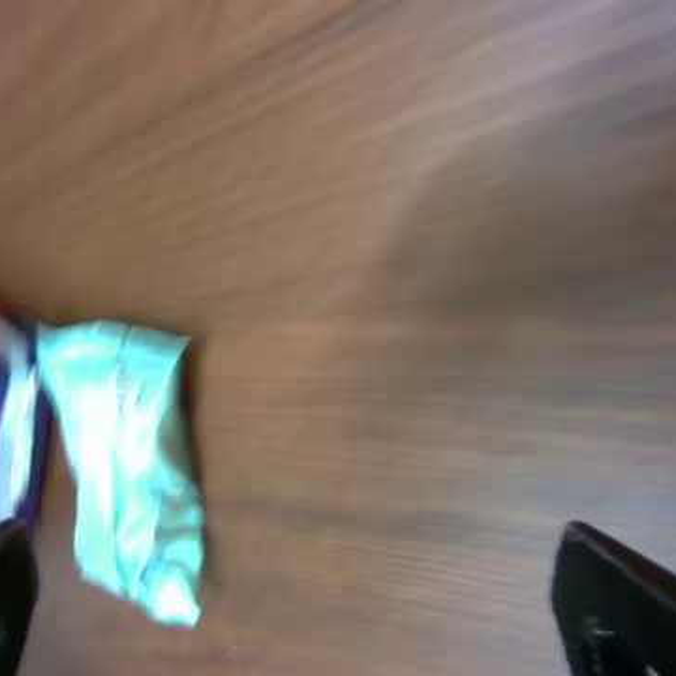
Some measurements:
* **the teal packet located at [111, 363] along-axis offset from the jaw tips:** 12.8 cm.
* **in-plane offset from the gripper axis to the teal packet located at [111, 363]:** Left 6.7 cm; down 3.2 cm.
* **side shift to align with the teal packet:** Left 6.7 cm.
